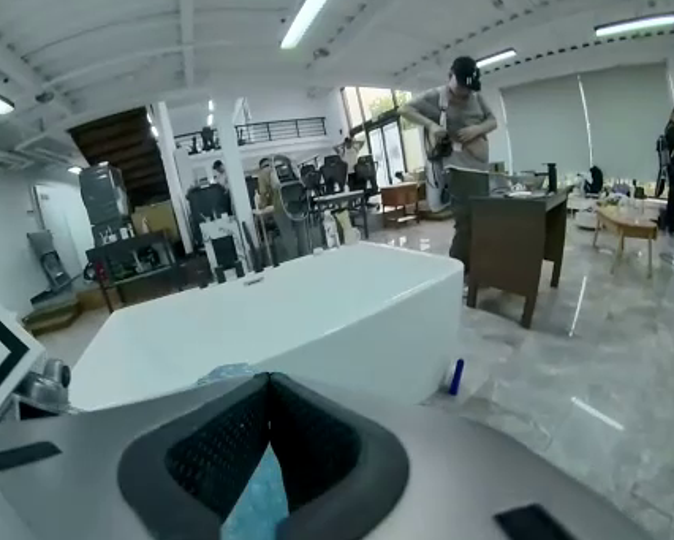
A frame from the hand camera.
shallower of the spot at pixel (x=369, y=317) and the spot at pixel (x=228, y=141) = spot at pixel (x=369, y=317)
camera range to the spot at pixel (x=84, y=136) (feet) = 6
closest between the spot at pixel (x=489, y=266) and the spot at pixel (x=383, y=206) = spot at pixel (x=489, y=266)
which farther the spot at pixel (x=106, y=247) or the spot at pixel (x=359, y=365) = spot at pixel (x=106, y=247)
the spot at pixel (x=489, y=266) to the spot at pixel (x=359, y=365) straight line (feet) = 4
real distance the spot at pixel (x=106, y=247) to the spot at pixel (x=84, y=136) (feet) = 7
